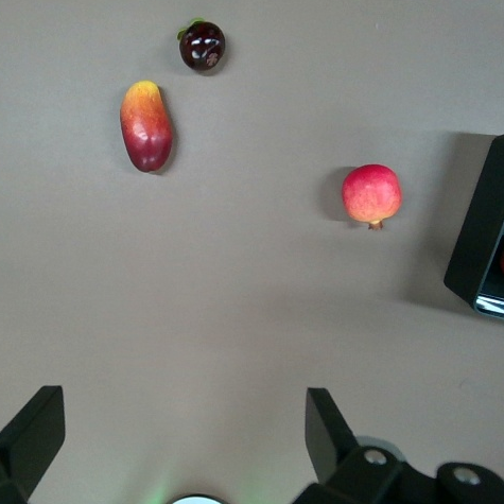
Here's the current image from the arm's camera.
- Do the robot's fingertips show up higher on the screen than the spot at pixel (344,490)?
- yes
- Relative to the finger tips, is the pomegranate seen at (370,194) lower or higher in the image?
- higher
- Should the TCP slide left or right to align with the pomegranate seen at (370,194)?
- right
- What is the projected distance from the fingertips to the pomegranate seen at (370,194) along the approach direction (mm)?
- around 371 mm
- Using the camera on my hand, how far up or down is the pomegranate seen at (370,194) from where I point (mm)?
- up: 106 mm
